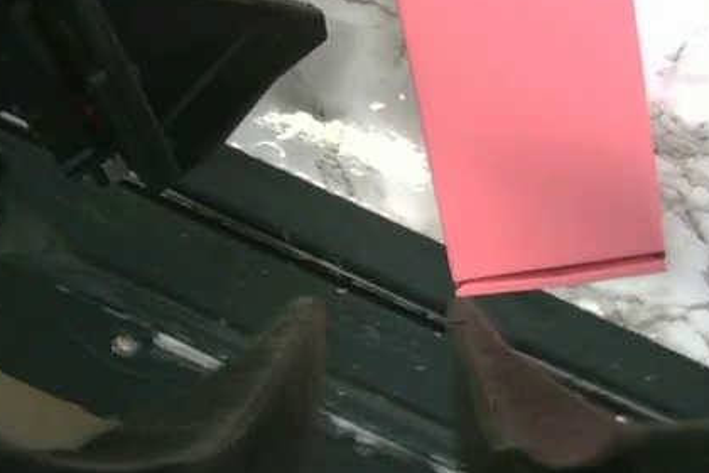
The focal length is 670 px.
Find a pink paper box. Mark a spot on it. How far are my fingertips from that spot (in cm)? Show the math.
Where the fingertips would meet: pixel (384, 314), depth ≈ 14.9 cm
Pink paper box: pixel (520, 36), depth ≈ 23.3 cm
Ahead = object depth − fingertip depth = 23.3 − 14.9 = 8.4 cm
Right of the fingertips ≈ 4.5 cm
Down from the fingertips ≈ -8.7 cm
Total distance = √(ahead² + right² + down²) = √(8.4² + 4.5² + (-8.7)²) = 12.9 cm
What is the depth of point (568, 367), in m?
0.298
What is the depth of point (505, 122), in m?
0.242
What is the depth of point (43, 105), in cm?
17.3
